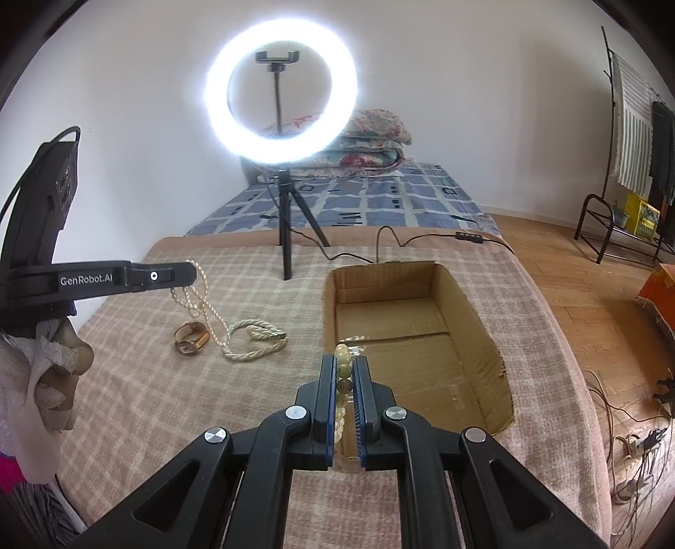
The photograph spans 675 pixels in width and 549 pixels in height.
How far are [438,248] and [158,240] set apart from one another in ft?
2.618

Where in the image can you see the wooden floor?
(599, 296)

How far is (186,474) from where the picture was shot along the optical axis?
0.047 metres

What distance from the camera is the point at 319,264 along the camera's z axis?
0.501 meters

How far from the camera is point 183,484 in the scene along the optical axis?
4.5 centimetres

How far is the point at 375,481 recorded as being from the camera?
0.199 m

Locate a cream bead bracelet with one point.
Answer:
[343, 359]

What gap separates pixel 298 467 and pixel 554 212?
7.238ft

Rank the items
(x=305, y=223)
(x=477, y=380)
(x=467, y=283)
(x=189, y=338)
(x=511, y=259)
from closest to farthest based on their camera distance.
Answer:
(x=477, y=380) → (x=189, y=338) → (x=467, y=283) → (x=511, y=259) → (x=305, y=223)

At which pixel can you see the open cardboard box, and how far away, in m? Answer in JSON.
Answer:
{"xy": [477, 321], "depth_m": 0.271}

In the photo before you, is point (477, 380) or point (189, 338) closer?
point (477, 380)

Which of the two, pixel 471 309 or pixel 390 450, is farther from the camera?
pixel 471 309

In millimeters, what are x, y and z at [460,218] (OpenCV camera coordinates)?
(360, -225, 691)

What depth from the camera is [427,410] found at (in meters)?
0.247

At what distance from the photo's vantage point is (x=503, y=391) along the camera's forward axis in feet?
0.666

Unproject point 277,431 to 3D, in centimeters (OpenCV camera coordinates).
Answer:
(-1.8, 4.0, 6.7)

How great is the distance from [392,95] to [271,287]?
4.765 feet

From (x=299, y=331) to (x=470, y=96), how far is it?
5.490 feet

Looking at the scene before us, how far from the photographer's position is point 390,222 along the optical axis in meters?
0.670

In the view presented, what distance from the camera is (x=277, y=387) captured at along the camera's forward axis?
0.964 feet
